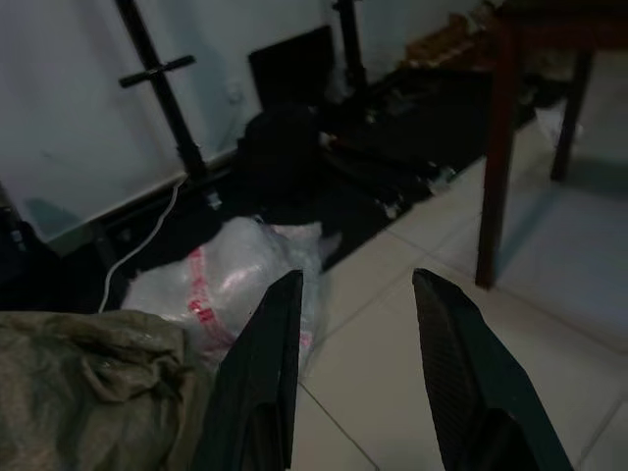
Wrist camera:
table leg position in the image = (497, 166)
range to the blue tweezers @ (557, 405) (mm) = not found
